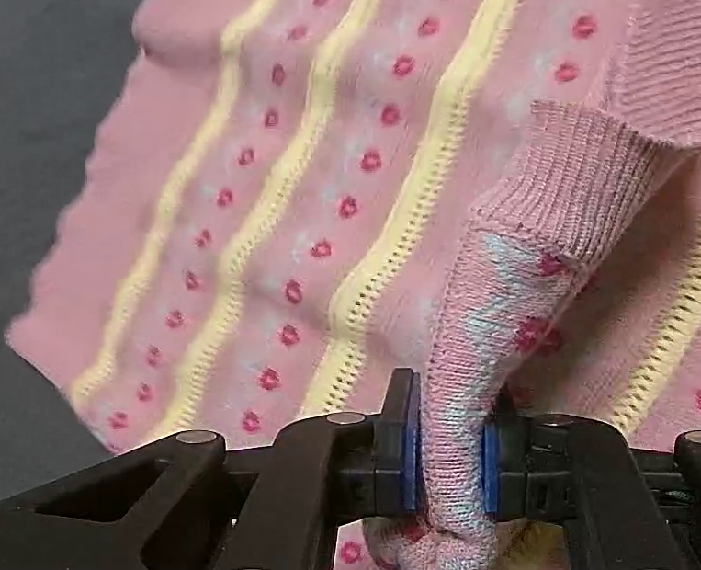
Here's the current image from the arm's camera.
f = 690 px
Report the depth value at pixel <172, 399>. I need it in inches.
Approximately 9 inches.
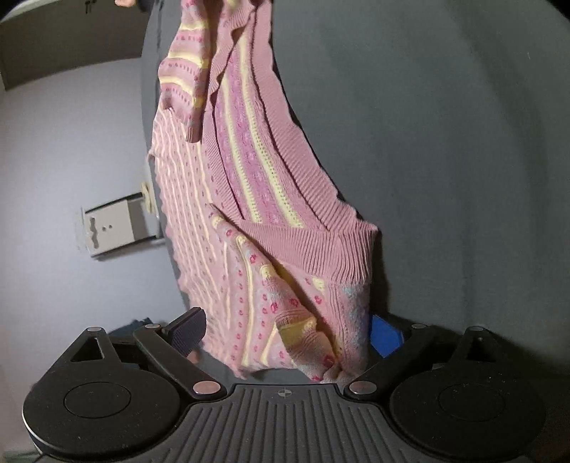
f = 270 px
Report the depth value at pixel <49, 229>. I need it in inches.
Approximately 52 inches.
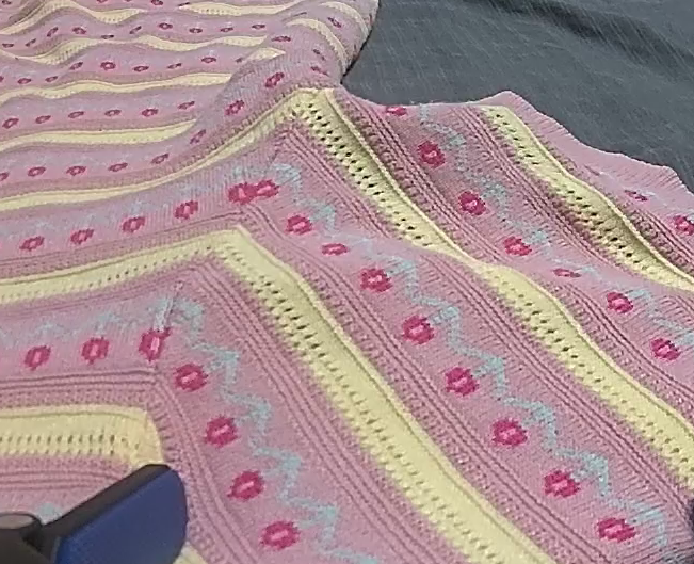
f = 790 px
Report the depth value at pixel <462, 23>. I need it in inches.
Approximately 15 inches.
